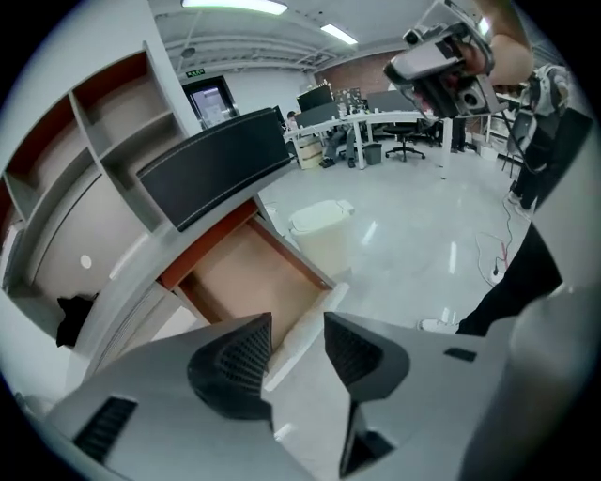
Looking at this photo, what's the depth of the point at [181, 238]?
0.148 m

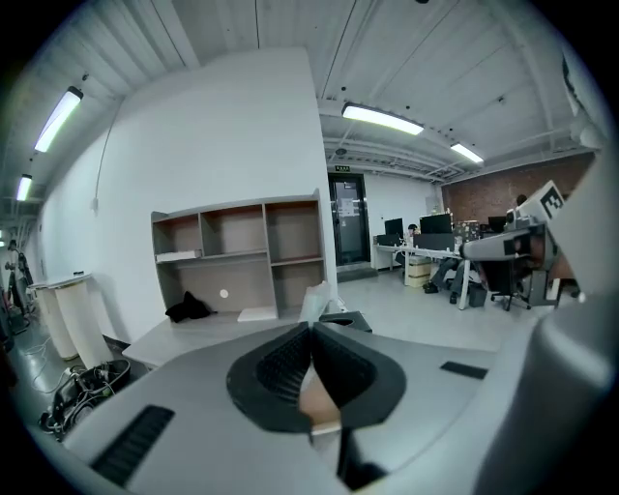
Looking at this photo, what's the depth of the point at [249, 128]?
0.703 m

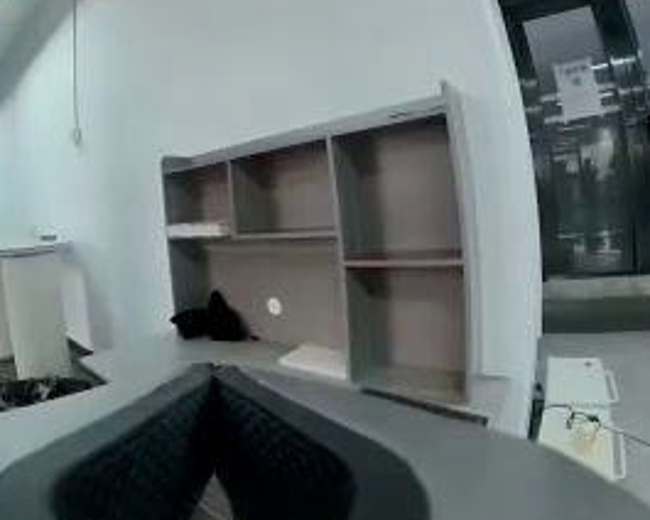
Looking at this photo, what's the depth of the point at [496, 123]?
0.759 m

